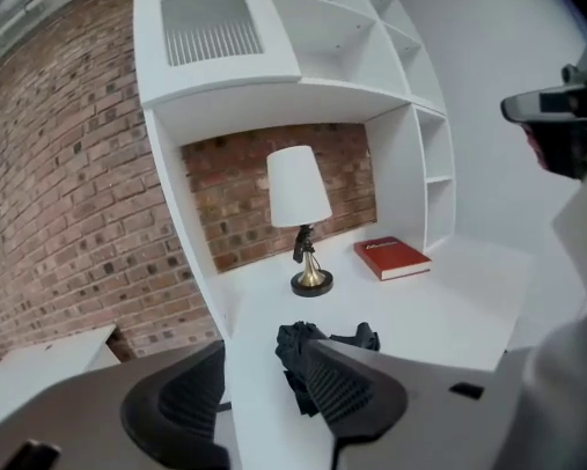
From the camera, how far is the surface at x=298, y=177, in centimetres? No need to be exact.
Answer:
39 cm.
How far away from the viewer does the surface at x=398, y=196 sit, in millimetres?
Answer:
635 mm.
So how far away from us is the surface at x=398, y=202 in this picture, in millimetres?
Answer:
641 mm.
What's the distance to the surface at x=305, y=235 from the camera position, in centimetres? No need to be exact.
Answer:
47 cm.
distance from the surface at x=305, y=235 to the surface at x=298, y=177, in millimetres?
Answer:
152 mm.
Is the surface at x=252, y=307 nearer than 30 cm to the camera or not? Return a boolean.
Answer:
False
